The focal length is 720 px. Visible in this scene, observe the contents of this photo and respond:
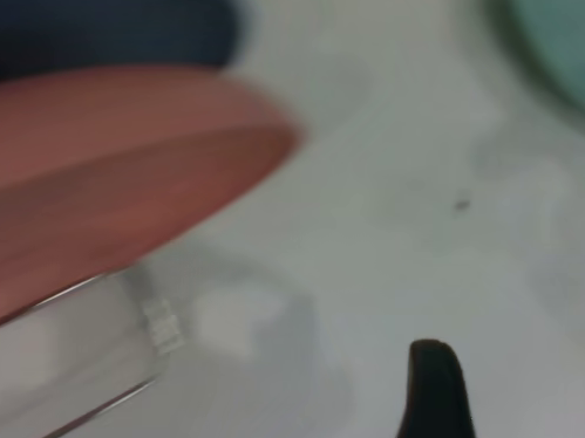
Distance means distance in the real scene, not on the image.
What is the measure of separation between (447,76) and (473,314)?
0.124 m

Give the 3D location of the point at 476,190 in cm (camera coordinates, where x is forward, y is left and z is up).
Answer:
(37.0, -9.6, 1.5)

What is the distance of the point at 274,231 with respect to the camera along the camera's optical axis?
342mm

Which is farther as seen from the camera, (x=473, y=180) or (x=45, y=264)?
(x=473, y=180)

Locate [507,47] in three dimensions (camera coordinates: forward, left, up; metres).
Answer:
(0.382, -0.114, 0.092)

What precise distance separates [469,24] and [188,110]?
27.0 centimetres

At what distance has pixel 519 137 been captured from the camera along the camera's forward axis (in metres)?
0.379

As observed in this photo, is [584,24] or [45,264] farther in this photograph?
[584,24]

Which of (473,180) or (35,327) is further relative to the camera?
(473,180)

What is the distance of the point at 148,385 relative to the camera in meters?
0.320

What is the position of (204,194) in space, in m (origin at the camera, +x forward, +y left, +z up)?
(0.266, 0.032, 0.009)

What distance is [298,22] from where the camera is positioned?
1.169 ft

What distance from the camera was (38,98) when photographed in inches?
5.30

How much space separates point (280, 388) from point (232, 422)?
0.086 feet

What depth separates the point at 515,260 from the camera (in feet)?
1.216

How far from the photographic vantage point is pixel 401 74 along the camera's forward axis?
1.202ft

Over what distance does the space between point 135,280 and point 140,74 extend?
18.3cm

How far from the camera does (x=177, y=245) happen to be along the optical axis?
1.083ft

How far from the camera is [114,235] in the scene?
0.273 meters

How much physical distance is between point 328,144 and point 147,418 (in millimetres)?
153

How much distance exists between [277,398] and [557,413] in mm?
149
